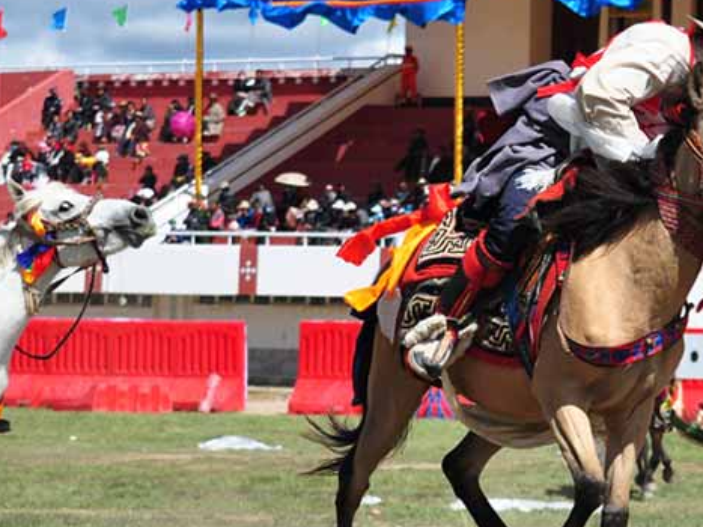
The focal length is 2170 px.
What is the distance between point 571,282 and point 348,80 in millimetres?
40198

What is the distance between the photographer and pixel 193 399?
28270 millimetres

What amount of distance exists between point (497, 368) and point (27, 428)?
15.3m

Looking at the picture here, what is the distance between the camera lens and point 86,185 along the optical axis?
44.7 m

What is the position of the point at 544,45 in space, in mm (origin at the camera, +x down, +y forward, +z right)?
(-4800, 47704, 4245)

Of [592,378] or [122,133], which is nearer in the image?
[592,378]

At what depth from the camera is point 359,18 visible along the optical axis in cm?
4097

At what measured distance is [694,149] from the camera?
8924 millimetres

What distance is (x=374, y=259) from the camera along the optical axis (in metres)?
35.7

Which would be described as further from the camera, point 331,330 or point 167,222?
point 167,222

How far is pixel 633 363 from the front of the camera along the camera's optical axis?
9064 mm

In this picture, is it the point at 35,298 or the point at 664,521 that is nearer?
the point at 35,298

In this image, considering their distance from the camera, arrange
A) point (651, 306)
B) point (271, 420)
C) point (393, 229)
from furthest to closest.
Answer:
1. point (271, 420)
2. point (393, 229)
3. point (651, 306)

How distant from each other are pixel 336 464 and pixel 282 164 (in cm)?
3383

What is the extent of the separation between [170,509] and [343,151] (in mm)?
30103

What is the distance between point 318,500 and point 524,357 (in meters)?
6.56

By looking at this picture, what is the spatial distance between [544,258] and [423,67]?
130ft

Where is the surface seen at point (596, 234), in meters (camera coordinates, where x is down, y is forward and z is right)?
(-0.13, 9.27, 1.05)

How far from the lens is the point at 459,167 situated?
3725 cm

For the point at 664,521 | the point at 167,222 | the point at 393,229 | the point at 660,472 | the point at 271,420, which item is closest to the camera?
the point at 393,229

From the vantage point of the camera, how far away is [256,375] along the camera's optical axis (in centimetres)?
3754

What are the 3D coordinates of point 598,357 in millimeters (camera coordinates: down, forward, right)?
(393, 9004, 1028)

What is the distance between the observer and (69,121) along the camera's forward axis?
49.7 meters
